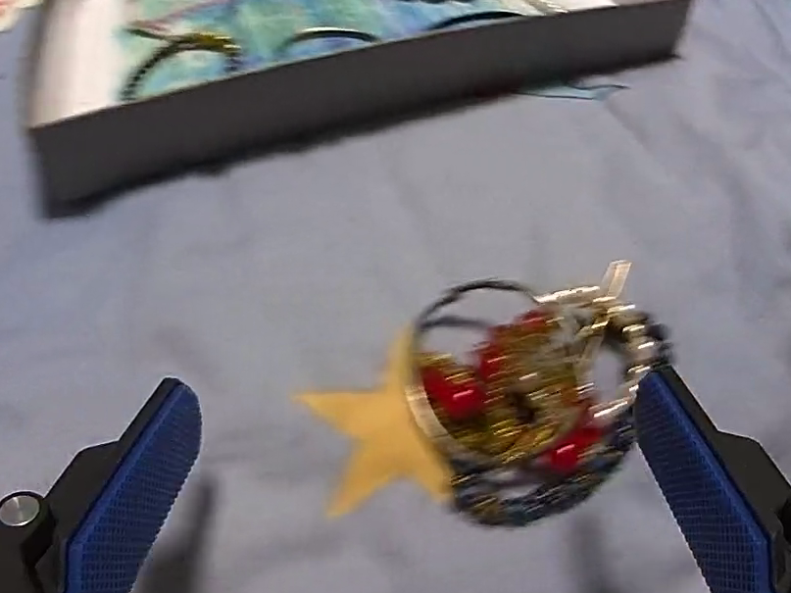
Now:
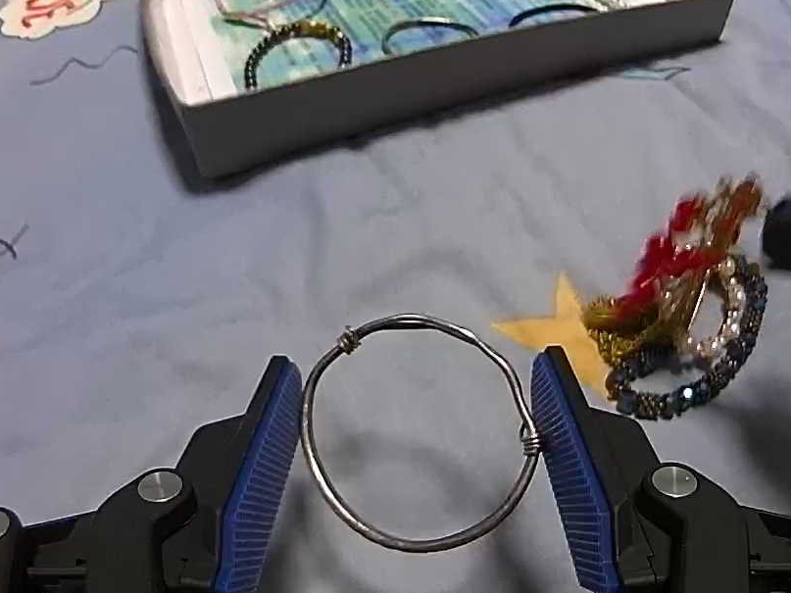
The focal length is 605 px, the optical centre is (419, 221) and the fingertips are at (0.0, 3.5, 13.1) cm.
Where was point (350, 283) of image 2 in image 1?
[160, 329]
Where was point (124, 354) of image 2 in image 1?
out of view
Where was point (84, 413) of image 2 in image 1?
out of view
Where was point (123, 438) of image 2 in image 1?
out of view
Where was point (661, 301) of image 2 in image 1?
[518, 372]
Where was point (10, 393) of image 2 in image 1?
out of view
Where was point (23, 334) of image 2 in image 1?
out of view
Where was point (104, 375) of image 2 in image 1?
out of view
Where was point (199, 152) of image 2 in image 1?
[52, 173]
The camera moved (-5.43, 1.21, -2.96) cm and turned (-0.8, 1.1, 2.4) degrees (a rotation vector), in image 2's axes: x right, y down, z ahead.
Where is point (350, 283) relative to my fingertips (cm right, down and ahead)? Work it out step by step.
Match in image 1: (160, 329)
Lens distortion: too large to triangulate
Depth by eye ≈ 18.8 cm
Right of the camera = (x - centre x) × depth / focal length = (350 - 419) × 18.8 / 605 = -2.1 cm
Down from the camera = (y - centre y) × depth / focal length = (283 - 221) × 18.8 / 605 = 1.9 cm
Offset = (right, down, depth) - fingertips = (-2.1, 1.9, 18.8) - (0.0, 3.5, 13.1) = (-2.1, -1.6, 5.7) cm
Between the fingers? no
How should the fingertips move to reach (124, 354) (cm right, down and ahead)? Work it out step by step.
Match in image 1: out of view, so can't triangulate
Depth by eye ≈ 16.1 cm
Right of the camera ≈ -8.7 cm
Down from the camera ≈ 3.9 cm
Offset = (right, down, depth) - fingertips = (-8.7, 3.9, 16.1) - (0.0, 3.5, 13.1) = (-8.7, 0.4, 3.0) cm
Between the fingers? no
